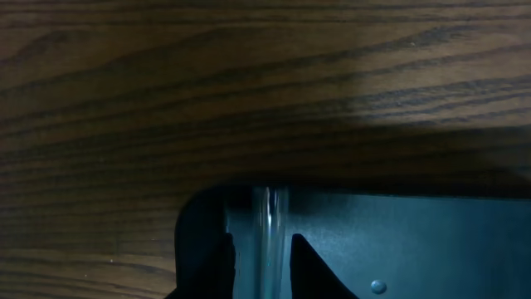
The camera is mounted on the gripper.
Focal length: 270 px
Operator: Ignoring left-right and up-down, how far ahead of the fingers along the gripper's axis is the black tray @ x=431, y=242?
Robot: 0.031 metres
Operator: Check whether the black tray @ x=431, y=242 lies right of the TCP. Return a boolean.
Robot: true
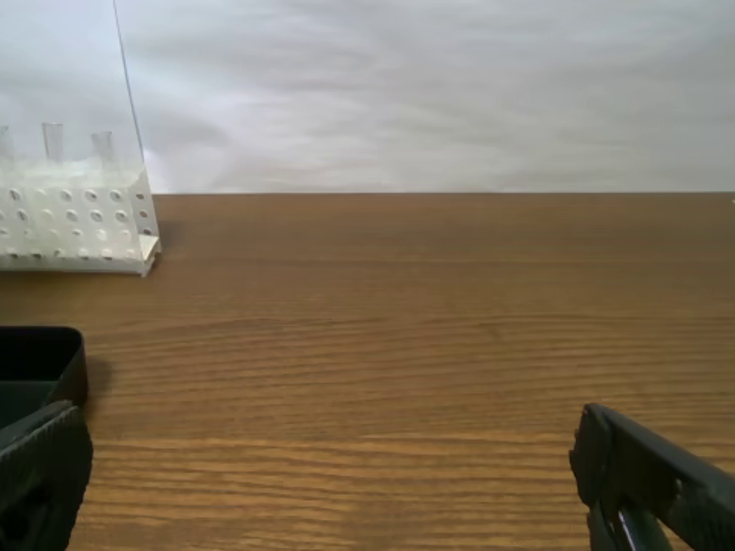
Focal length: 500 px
Operator: Ignoring left-right and up-down, how far ahead of the fingers along the gripper's axis is the white rack @ x=43, y=228?
Robot: 0.319 metres
Operator: Check whether the white rack @ x=43, y=228 lies right of the TCP. Return a boolean.
Robot: false
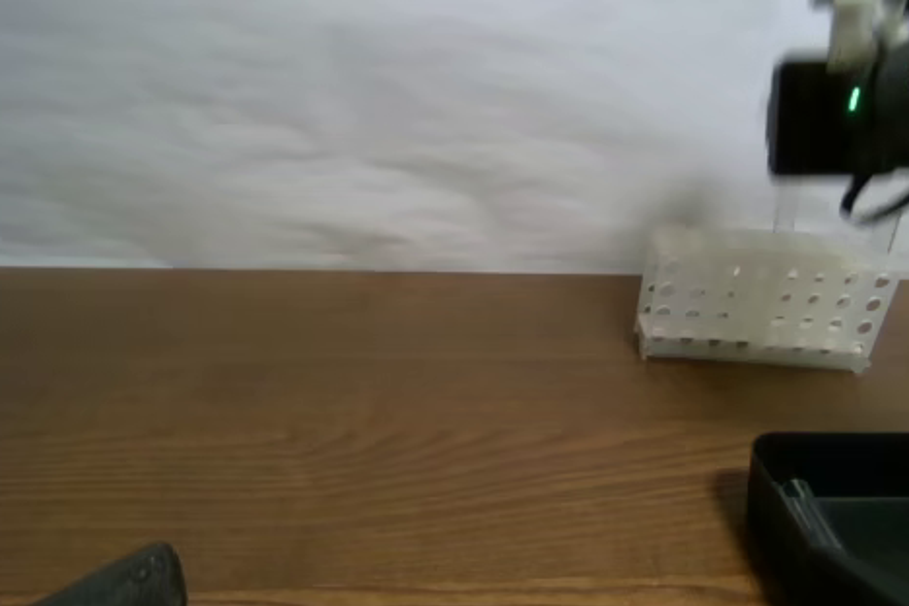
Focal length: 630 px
Operator: Ignoring left-right and up-down, how far ahead of the fingers along the gripper's axis is the rack @ x=770, y=298?
Robot: 0.376 metres
Operator: Check whether the rack @ x=770, y=298 lies right of the TCP. Return a boolean.
Robot: true
